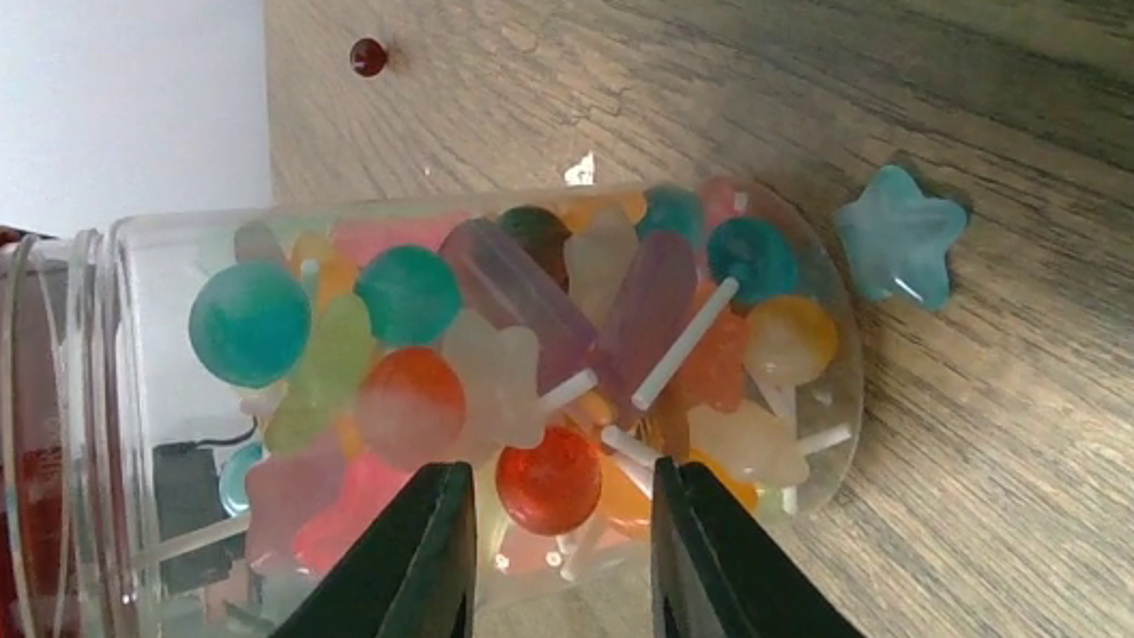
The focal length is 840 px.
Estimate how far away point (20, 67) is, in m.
0.629
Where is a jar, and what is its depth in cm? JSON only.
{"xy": [220, 389], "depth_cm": 9.8}
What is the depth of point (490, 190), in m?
0.266
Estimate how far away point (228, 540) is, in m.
0.095
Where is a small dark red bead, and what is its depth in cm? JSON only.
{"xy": [368, 52], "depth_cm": 35.0}
